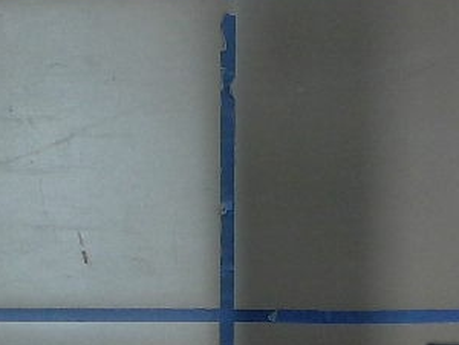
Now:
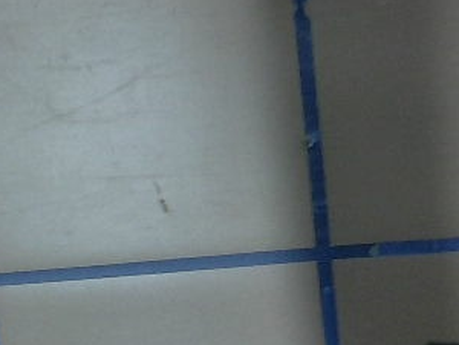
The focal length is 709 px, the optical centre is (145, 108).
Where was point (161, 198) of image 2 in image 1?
[83, 250]
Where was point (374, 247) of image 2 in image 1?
[273, 313]
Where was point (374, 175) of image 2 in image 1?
[281, 246]
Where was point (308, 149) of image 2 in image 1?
[221, 216]
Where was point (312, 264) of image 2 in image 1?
[215, 325]
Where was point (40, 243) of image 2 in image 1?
out of view
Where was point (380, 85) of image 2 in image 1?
[292, 164]
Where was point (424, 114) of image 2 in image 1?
[329, 194]
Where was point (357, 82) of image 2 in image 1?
[272, 159]
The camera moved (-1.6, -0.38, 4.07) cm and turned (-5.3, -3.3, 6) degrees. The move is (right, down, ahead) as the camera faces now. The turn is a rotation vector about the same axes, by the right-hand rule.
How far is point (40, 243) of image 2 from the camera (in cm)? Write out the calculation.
Same point in image 1: out of view, so can't triangulate
Depth by eye ≈ 49.6 cm
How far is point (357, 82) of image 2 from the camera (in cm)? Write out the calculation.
Same point in image 1: (272, 159)
Lens distortion: small
Without the rotation = (272, 159) rotated by (5.3, 3.3, -6) degrees = (316, 78)
Shift in x = 316 - 357 = -41 px
Pixels from centre = 316 - 145 = 171 px
Depth = (focal length × move right - pixels from centre × move ahead) / shift = (709 × (-1.6) - 171 × 4.07) / (-41) = (-1134.4 - 695.97) / (-41) = -1830.37 / (-41) = 44.6 cm
